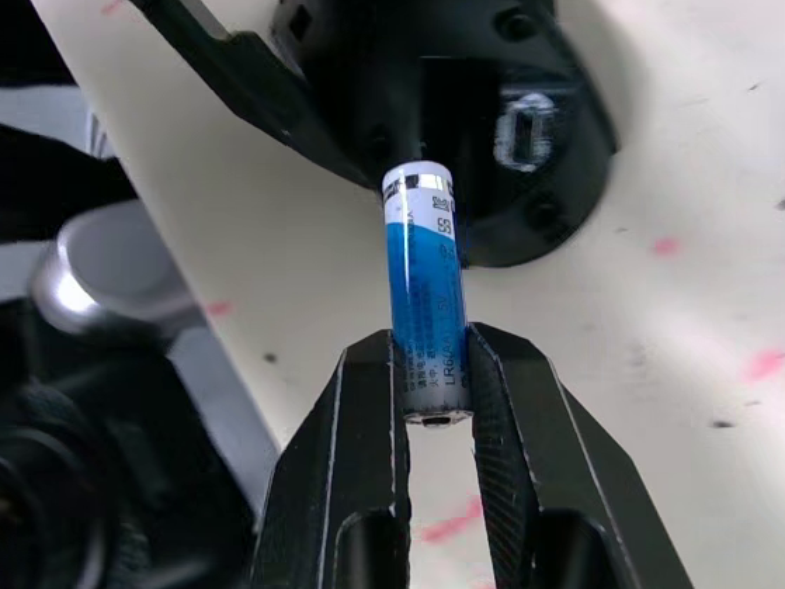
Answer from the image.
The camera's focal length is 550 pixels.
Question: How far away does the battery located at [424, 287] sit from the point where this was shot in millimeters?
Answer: 97

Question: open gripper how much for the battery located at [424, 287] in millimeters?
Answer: 13

